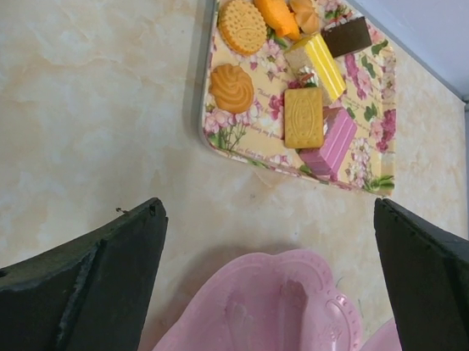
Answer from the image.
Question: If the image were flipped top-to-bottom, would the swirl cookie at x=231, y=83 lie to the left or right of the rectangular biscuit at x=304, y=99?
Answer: left

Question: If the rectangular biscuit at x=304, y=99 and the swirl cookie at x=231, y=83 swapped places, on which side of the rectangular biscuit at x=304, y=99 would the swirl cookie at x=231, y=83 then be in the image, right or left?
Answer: right

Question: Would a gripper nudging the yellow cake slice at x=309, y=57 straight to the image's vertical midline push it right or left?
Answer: left

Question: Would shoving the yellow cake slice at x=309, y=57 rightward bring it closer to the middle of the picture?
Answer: no

